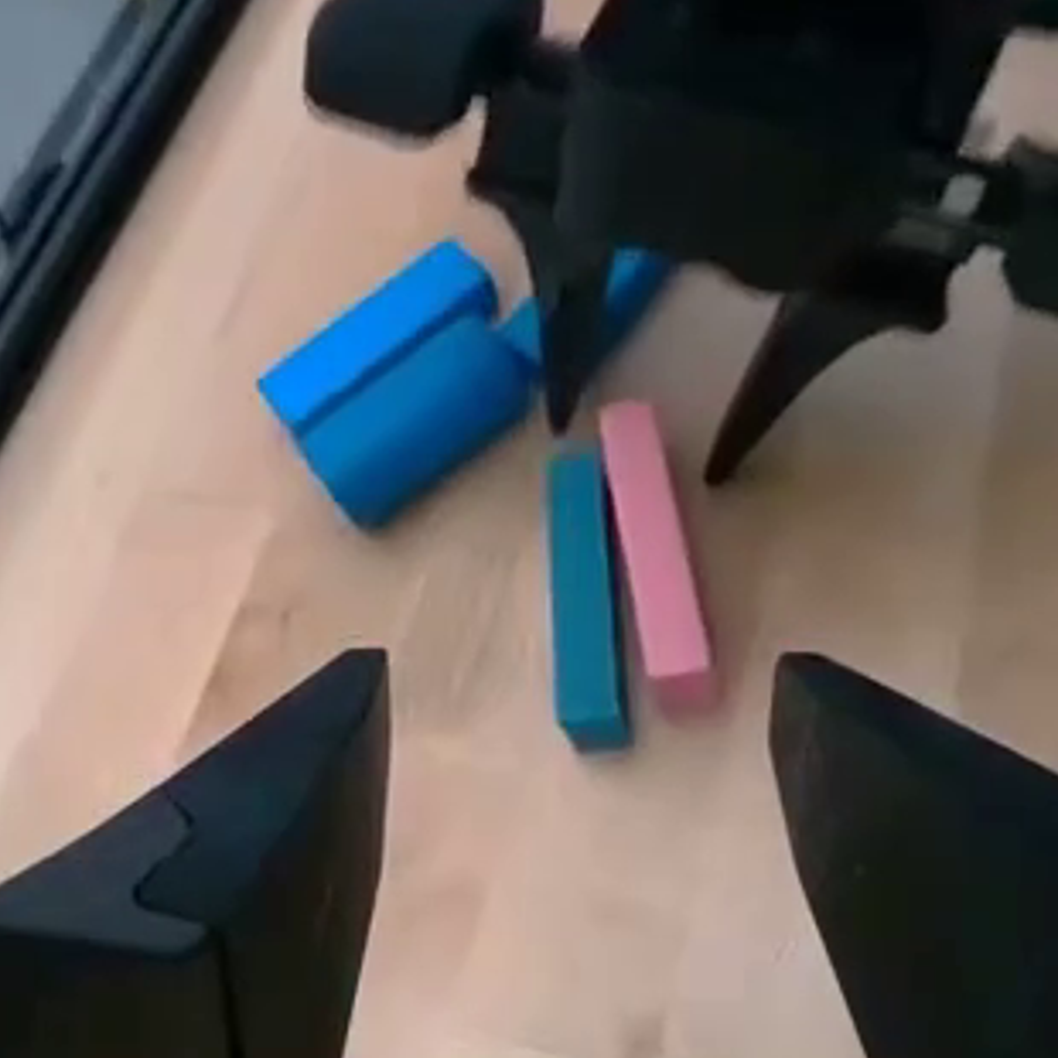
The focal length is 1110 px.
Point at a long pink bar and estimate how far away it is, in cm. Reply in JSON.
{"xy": [633, 459], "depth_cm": 27.5}
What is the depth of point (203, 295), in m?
0.378
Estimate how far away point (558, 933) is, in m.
0.250
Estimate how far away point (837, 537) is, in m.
0.276
